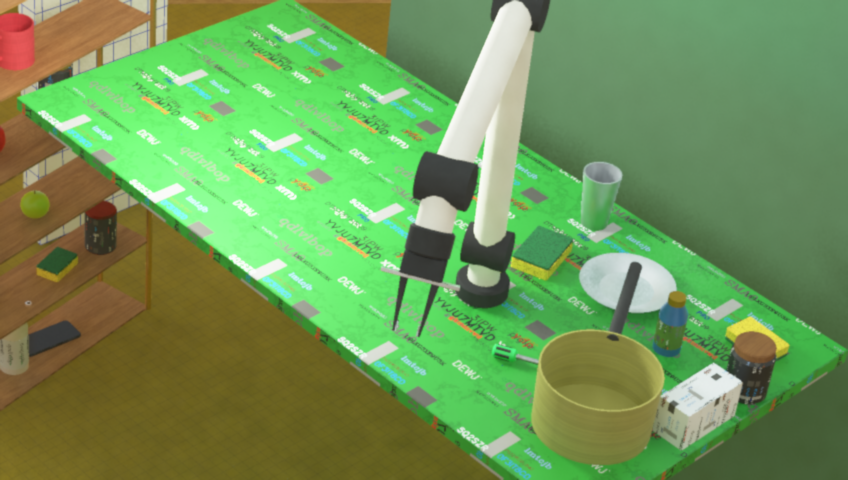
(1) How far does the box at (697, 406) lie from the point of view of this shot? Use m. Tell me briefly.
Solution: Estimated at 3.15 meters.
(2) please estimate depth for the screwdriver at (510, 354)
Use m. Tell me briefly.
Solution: Depth: 3.29 meters.
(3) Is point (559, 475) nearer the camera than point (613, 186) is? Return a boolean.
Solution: true
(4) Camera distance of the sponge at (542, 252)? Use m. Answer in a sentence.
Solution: Its depth is about 3.52 meters.
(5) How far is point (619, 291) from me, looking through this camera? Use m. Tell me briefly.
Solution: Depth: 3.49 meters.
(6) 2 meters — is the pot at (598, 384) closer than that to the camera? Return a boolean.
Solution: false
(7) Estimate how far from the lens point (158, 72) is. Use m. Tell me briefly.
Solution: Around 3.93 meters.
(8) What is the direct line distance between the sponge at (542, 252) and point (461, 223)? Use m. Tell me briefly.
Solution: Close to 0.18 meters.
